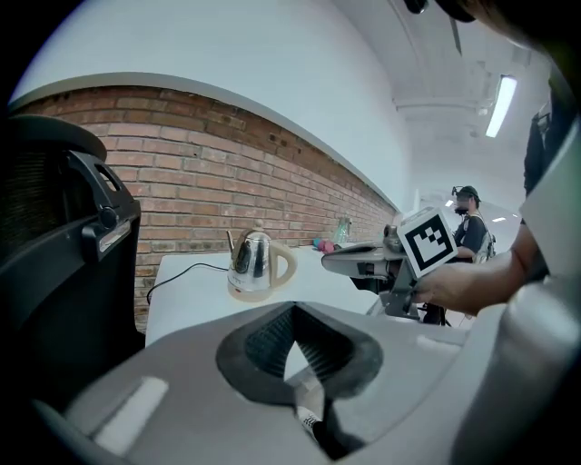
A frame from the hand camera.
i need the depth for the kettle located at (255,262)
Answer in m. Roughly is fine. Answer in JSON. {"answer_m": 0.38}
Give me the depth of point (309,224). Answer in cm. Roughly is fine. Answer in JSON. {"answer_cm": 101}
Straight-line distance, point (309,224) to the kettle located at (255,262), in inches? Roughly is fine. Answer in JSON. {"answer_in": 27}
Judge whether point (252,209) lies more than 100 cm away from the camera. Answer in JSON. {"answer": false}
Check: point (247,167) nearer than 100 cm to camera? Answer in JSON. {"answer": true}
